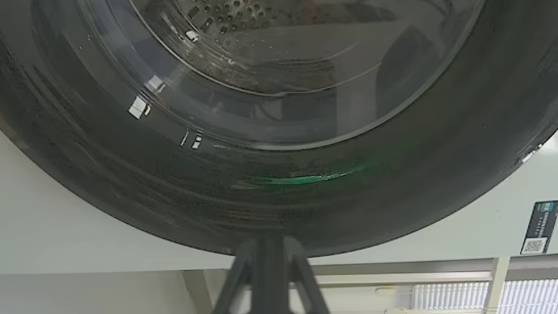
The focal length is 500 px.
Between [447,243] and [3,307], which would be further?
[3,307]

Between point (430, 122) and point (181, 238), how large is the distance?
0.228m

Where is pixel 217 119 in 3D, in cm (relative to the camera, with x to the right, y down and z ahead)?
(-5.2, -3.2, 42.4)

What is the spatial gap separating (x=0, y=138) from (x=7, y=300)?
0.435m

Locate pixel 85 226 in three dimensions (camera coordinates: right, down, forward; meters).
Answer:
(-0.193, 0.070, 0.491)

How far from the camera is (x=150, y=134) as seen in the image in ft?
1.323

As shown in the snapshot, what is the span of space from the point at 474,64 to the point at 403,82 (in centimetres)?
5.3

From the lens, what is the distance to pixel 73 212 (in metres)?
0.480

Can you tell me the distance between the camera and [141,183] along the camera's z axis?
0.411m

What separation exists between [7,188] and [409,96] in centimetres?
37.8

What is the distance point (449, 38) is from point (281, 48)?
13.0 centimetres

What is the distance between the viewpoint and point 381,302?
1.739m

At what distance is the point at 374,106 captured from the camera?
40.0cm

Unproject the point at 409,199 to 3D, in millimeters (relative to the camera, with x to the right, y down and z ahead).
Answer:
(105, 35, 402)

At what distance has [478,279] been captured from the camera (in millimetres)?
1573

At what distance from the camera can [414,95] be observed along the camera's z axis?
386mm

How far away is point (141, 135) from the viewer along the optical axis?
40.2 cm

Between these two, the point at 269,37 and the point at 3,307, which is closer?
the point at 269,37

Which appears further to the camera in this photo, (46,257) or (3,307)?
(3,307)

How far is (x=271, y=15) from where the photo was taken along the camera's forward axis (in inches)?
15.83

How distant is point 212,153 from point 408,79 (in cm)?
16.8
